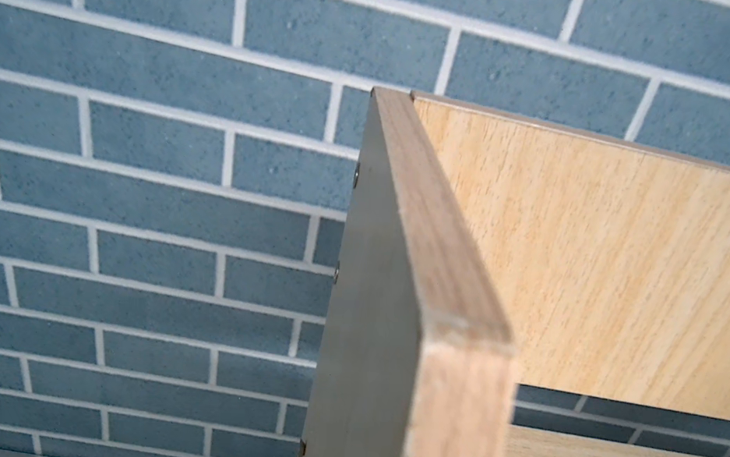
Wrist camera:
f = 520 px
**Question:** How much distance separates the camera from the surface at [85, 72]?
**Answer:** 33.6 cm.

**Question:** Guess how far the surface at [86, 186] is from the lens.
**Answer:** 36.4 cm.

**Question:** Between the surface at [280, 327] and the surface at [259, 146], which is at greater depth?
**Answer:** The surface at [280, 327].

**Question:** Next, the distance between the surface at [280, 327] and the surface at [261, 267].
**Answer:** 5.2 cm.

